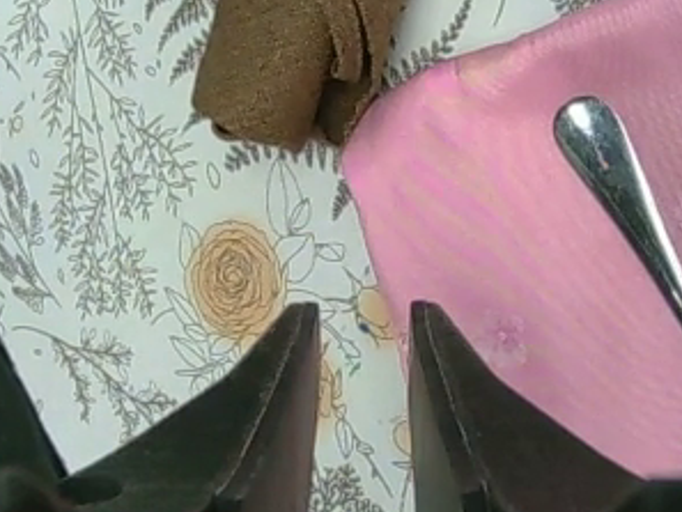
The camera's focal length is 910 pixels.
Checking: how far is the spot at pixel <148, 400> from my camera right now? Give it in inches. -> 12.9 in
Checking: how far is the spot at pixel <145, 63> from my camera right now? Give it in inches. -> 12.5 in
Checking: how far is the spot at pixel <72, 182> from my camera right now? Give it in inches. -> 13.5 in
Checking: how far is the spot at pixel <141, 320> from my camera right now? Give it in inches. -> 12.9 in
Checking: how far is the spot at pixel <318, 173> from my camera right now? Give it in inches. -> 11.2 in
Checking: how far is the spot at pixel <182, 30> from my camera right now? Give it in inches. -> 12.1 in
